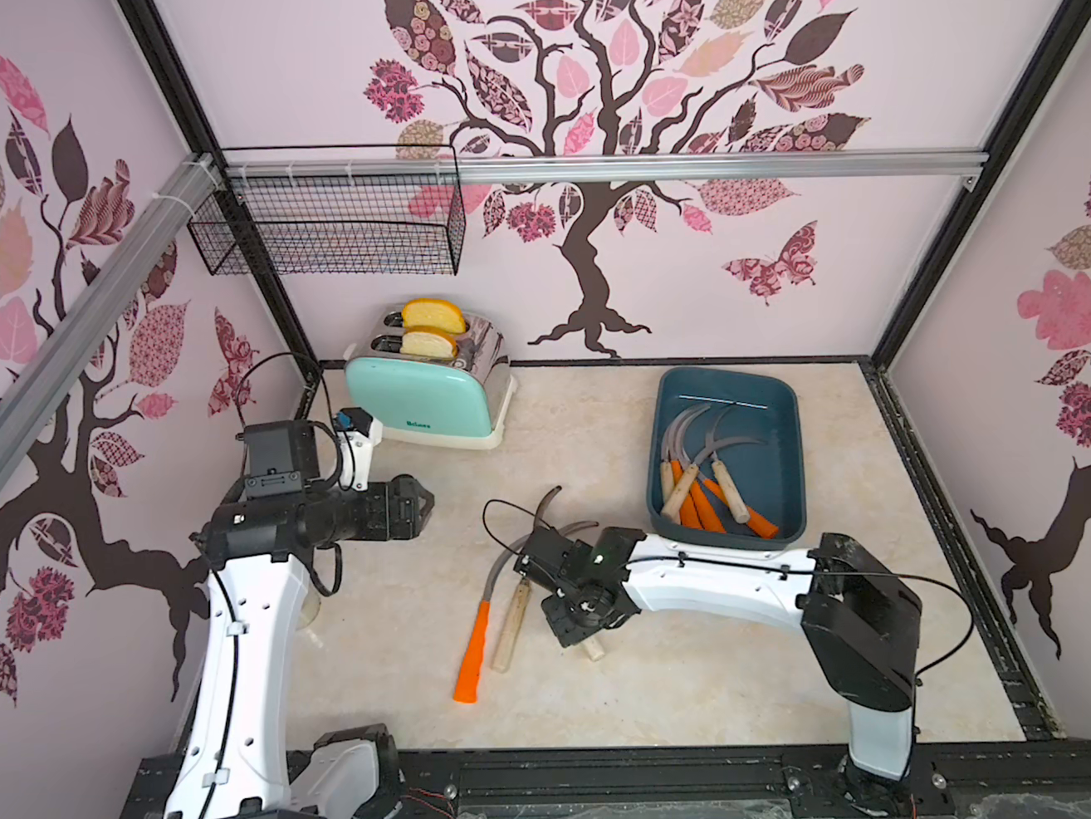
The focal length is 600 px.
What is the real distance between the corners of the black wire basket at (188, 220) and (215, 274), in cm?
7.9
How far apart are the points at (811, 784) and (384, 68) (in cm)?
110.6
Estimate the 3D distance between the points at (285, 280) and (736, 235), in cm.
82.7
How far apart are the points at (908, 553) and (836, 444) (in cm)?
22.7
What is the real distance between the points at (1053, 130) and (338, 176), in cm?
105.9
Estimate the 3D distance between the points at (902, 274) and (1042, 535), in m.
0.521
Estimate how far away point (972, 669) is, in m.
0.851
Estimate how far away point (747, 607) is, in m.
0.527
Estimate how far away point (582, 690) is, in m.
0.834
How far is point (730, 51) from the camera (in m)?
0.837
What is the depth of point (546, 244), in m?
1.080
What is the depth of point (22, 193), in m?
0.621
